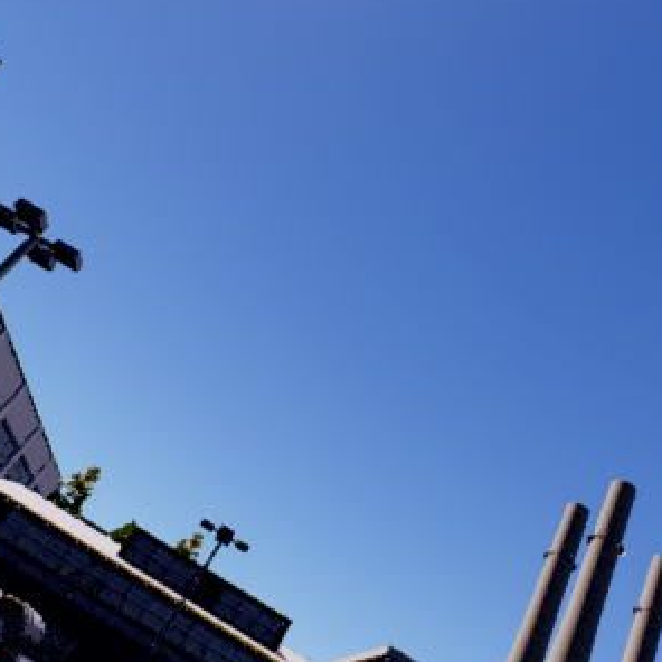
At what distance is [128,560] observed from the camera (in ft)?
139

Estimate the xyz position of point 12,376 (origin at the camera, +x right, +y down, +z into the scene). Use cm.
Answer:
(-2037, 301, 4712)

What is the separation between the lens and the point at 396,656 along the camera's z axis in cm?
5885

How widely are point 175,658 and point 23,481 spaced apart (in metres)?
29.1

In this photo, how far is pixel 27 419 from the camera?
176ft

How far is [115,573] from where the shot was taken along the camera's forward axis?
128 ft

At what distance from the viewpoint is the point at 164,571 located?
1675 inches

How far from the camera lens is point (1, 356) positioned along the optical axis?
44.1m

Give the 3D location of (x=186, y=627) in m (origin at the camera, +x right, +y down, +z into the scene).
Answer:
(-7.64, 15.97, 38.64)

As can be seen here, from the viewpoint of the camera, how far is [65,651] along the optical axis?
1456 inches

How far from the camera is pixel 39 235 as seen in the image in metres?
18.0

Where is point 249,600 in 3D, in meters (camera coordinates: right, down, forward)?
(-4.74, 16.08, 42.62)

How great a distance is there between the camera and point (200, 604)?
138 ft
